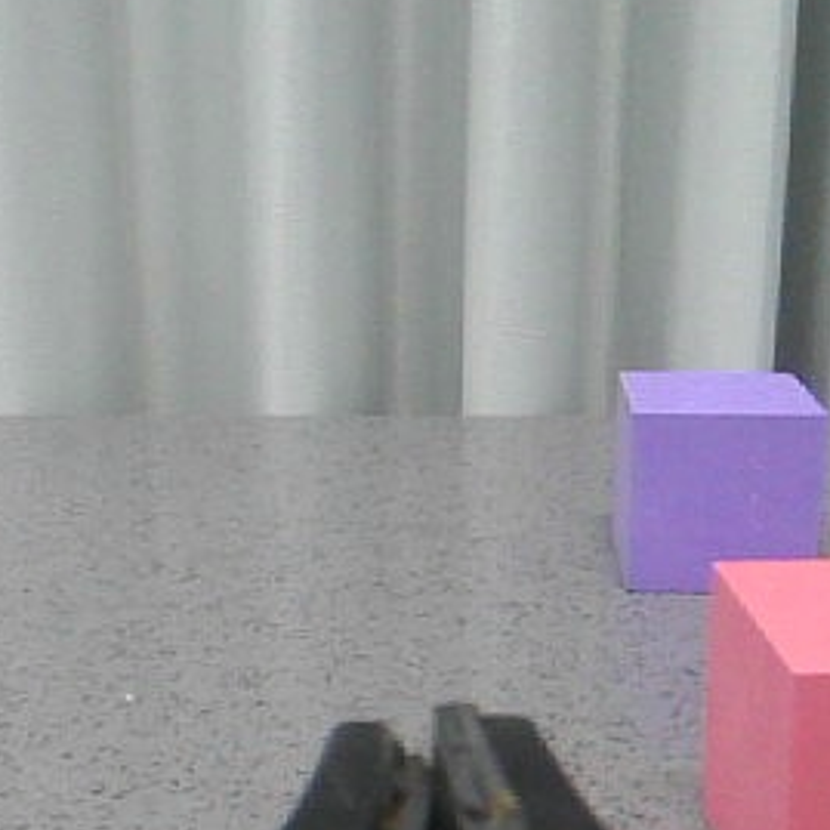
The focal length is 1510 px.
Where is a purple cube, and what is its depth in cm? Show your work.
Position in the image: (720, 452)
Endpoints: (618, 481), (825, 481)
Apparent size = 825 - 618 = 207 px
Real size ~ 6.4 cm
Distance = focal length * real size / apparent size = 1510 * 6.4 / 207 = 46.7 cm
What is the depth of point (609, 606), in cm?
48.0
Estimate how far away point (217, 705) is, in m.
0.412
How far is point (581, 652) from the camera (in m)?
0.445
